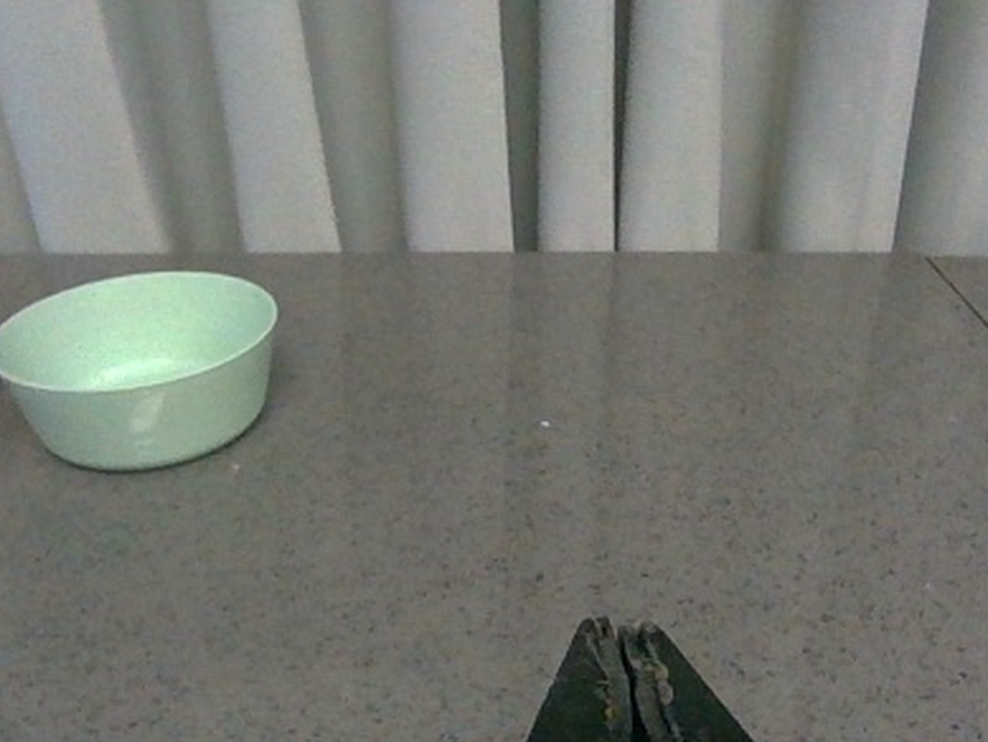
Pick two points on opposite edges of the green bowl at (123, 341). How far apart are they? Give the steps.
True size ≈ 9.9 cm
Edge pixels: (11, 387), (268, 355)
Apparent size = √((268 − 11)² + (387 − 355)²) = 259 px
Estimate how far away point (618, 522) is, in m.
0.383
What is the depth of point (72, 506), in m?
0.394
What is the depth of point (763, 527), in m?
0.380
